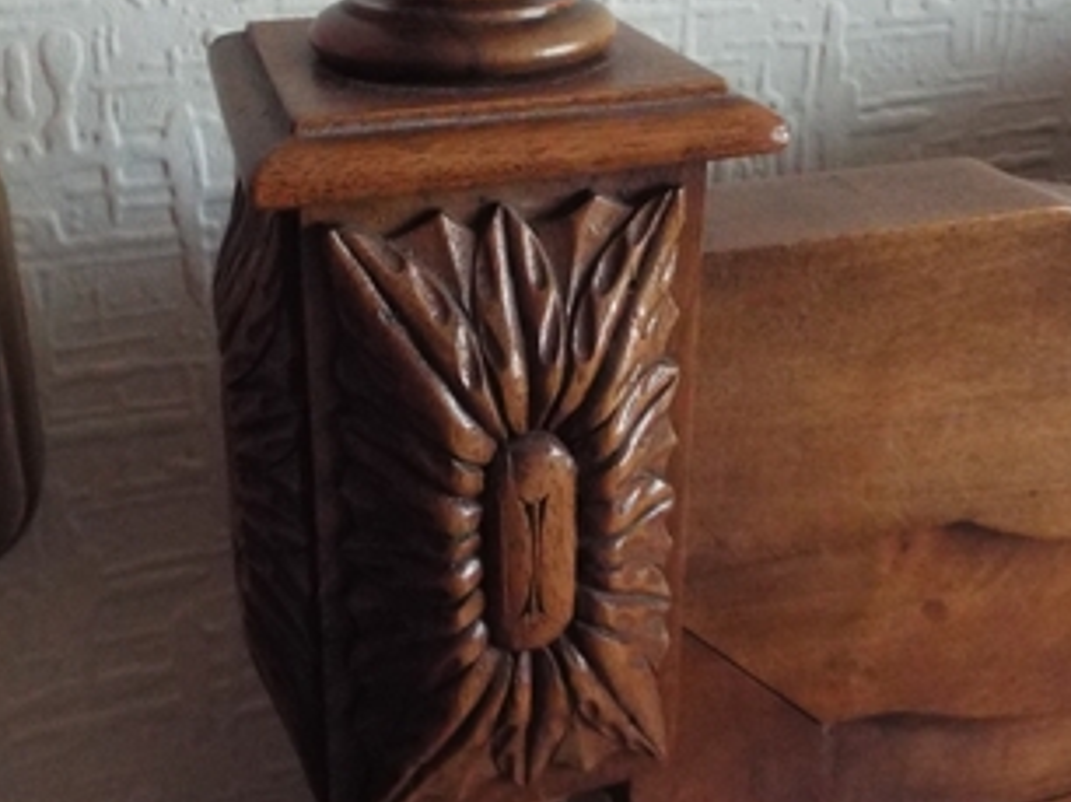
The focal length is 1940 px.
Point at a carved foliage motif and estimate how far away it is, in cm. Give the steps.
Pixel: (502, 492)
Edge pixels: (488, 779), (523, 218)
Size in the image = sqrt((523 - 488)^2 + (779 - 218)^2) = 562 px
True size ≈ 10.1 cm
Depth = focal length * true size / size in the image = 1940 * 10.1 / 562 = 34.9 cm
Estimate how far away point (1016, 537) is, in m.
0.477
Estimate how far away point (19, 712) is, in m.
0.551
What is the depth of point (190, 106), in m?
0.517
